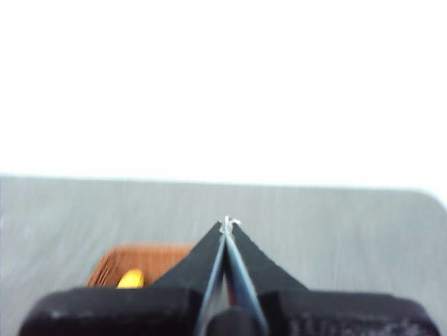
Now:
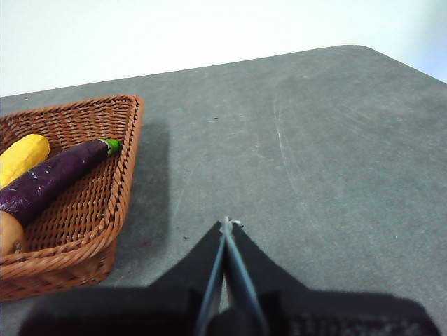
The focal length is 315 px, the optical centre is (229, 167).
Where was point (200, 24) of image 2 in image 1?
[287, 154]
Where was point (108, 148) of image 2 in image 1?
hidden
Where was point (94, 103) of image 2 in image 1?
hidden
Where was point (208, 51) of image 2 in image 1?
[288, 173]
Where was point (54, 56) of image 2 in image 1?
[159, 157]
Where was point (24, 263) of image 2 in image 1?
out of view
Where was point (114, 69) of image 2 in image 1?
[204, 173]
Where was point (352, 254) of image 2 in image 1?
out of view
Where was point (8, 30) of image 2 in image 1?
[128, 134]
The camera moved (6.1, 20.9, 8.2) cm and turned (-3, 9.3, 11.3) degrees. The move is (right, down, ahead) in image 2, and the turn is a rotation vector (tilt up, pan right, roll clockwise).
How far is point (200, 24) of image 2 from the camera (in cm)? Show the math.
Same point in image 1: (287, 154)
Lens distortion: small
With the camera's turn undone = (287, 154) rotated by (3, -9.3, -11.3) degrees = (230, 132)
Parallax in y = 132 - 24 = 108 px
Pixels from centre = 132 - 167 = -35 px
Depth = (focal length * move down - pixels from centre * move ahead) / parallax = (315 * 20.9 - (-35) * 8.2) / 108 = (6583.5 - (-287)) / 108 = 6870.5 / 108 = 63.6 cm
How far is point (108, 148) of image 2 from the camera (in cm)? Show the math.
Same point in image 1: hidden, so can't triangulate
Depth by eye ≈ 38.5 cm
